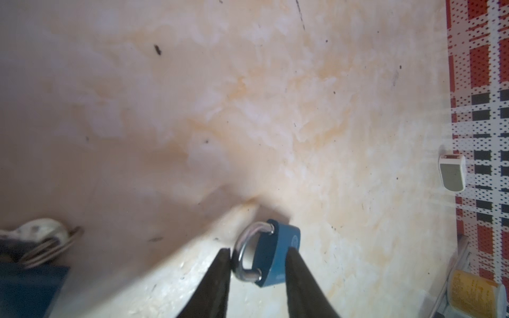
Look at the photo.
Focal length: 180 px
- How far does the hand need to go straight ahead to be even with the blue padlock at 280,236, in centimetres? Number only.
= 2.0
- How far is it from the fingertips to the silver shackle at 248,275, in centimetres? Number only.
= 1.6
- How far should the hand move laterally to line up with the blue padlock at 280,236, in centimetres?
= 1.5 right
